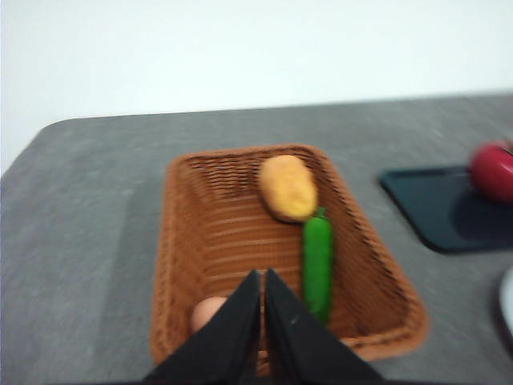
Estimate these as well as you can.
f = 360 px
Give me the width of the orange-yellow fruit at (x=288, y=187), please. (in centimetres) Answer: Close to 6.1 centimetres.
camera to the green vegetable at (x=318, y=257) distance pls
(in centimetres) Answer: 34.0 centimetres.
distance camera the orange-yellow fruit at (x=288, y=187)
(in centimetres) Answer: The depth is 39.3 centimetres.
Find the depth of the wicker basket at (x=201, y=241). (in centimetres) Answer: Roughly 39.3 centimetres from the viewpoint.
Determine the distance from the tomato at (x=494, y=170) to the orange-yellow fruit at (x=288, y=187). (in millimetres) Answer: Around 256 millimetres.
